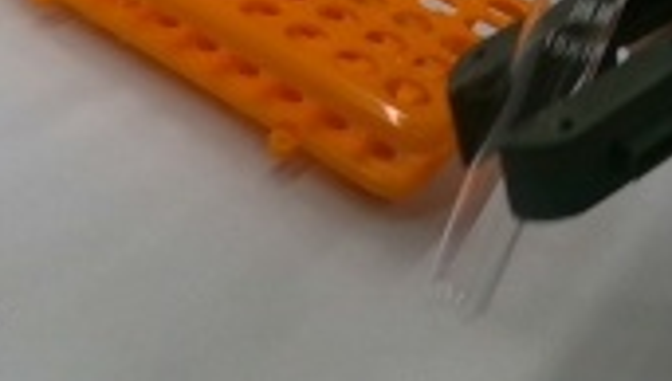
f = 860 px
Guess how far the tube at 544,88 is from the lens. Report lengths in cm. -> 16
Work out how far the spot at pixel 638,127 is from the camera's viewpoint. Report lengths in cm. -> 16
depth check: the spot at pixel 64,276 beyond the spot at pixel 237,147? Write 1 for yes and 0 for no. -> 0
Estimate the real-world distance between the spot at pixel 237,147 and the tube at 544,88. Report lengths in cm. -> 20
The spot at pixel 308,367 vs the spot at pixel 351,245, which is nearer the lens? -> spot at pixel 308,367
